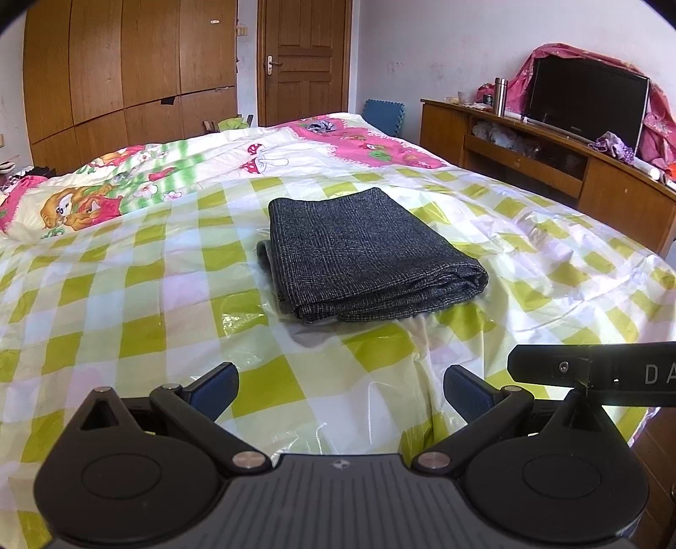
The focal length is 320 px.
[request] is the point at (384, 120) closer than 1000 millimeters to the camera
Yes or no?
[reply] no
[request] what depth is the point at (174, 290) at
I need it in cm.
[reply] 33.0 centimeters
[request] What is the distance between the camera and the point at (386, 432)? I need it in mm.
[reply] 204 millimeters
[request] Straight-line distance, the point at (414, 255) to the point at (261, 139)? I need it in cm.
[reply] 73.8 centimeters
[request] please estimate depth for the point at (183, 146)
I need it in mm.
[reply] 885 millimeters
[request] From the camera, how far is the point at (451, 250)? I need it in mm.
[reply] 360 millimeters
